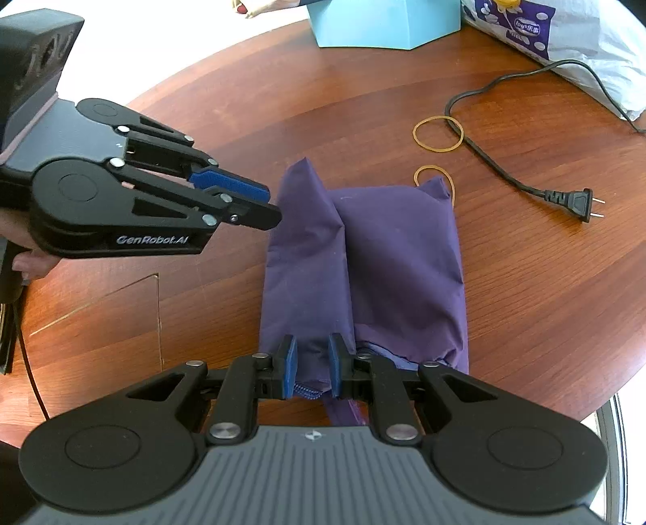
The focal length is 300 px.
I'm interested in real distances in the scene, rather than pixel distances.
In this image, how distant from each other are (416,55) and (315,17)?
5.28 inches

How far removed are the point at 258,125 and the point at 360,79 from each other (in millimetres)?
114

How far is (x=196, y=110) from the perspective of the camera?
333 millimetres

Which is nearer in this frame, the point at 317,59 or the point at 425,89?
the point at 425,89

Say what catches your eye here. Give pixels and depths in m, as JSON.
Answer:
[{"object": "purple shopping bag", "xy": [388, 267], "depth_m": 0.159}]

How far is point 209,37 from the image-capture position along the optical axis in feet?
1.292

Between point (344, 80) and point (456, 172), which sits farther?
point (344, 80)

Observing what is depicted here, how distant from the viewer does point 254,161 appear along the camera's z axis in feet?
0.795

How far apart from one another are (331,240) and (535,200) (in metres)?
0.146

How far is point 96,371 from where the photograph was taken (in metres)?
0.205

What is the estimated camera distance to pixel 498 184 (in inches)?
6.77

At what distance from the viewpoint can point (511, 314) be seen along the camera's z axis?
0.459ft

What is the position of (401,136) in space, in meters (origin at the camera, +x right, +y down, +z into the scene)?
(0.071, -0.104, 0.211)

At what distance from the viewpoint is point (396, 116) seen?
22.2 centimetres

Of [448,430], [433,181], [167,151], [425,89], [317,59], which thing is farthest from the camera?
[317,59]

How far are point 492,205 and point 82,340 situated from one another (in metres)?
0.362

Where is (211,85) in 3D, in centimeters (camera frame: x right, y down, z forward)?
(-14.5, -27.0, 36.0)

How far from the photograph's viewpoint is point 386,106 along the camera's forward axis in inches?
9.04
